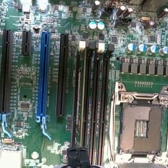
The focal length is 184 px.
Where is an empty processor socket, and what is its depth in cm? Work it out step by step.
Pixel: (141, 124)
Opposite edges: (140, 154), (142, 104)
Span in pixels = √((142 - 140)² + (154 - 104)²) = 50 px
Physical span ≈ 5.8 cm
Distance from the camera = focal length · physical span / span in pixels = 184 · 5.8 / 50 = 21.3 cm
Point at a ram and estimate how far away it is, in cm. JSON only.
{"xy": [77, 95], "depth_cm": 20.7}
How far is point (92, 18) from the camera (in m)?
0.208
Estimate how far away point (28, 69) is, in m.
0.205
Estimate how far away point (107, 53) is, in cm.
19.6
